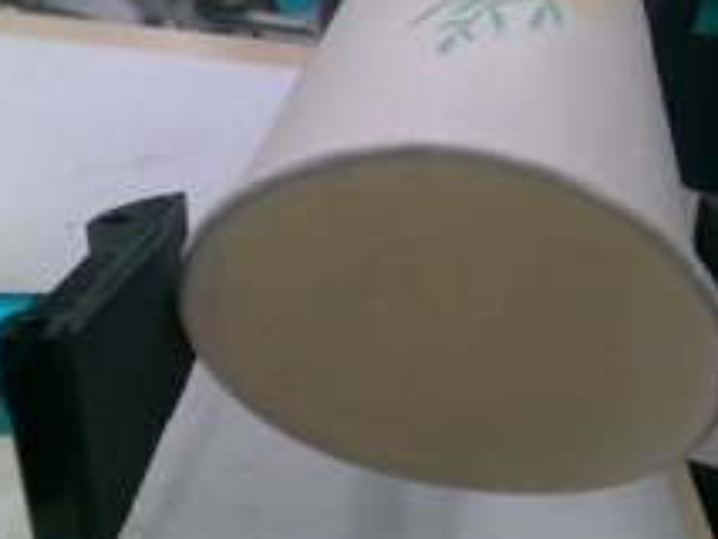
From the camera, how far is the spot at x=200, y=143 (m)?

0.39 meters.

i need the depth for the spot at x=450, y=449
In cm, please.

11 centimeters.

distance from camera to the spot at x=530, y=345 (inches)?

3 inches.

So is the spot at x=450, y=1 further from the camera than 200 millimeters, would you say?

No.

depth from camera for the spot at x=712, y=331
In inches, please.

3 inches.

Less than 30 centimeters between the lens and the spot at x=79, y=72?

No.

